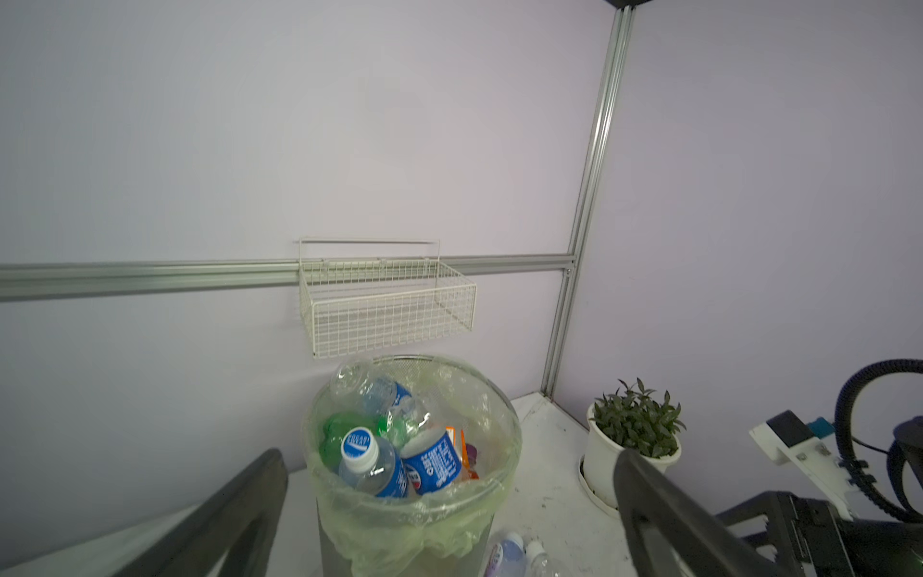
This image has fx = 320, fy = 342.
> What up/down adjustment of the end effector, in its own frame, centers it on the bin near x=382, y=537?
0.224 meters down
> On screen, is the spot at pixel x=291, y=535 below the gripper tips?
yes
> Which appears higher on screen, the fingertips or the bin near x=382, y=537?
the fingertips
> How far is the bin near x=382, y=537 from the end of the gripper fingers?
about 0.252 meters
